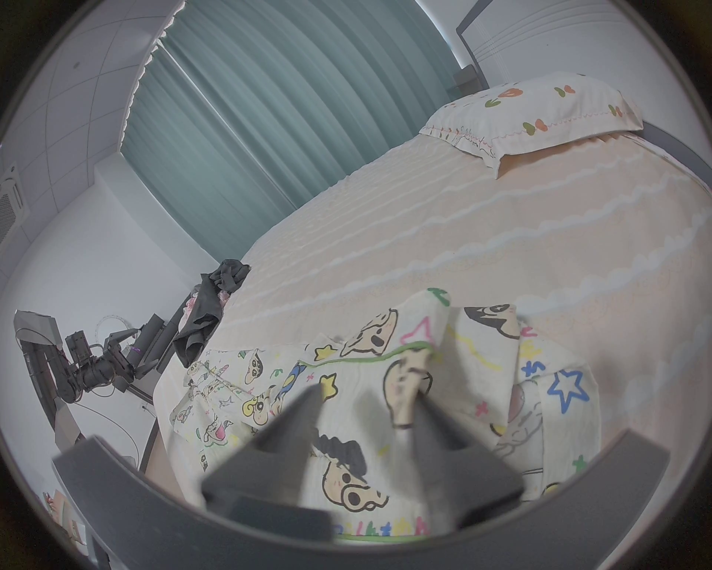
Find the distance between point (424, 186) and the camera.
Answer: 335 millimeters.
Is point (197, 231) or is point (357, 141) the farther one from the camera?
Answer: Point (197, 231).
Distance from camera to point (446, 230): does it exceed 100 millimeters? Write 1 for yes and 0 for no.
Answer: 1
Point (243, 371) or point (331, 232): which one is nearer the camera?
Answer: Point (243, 371).
How far from the camera would you say point (348, 209) is?
Answer: 516 millimeters.
Quick check: how far is point (424, 186) from point (357, 141)?
Answer: 1223 millimeters.
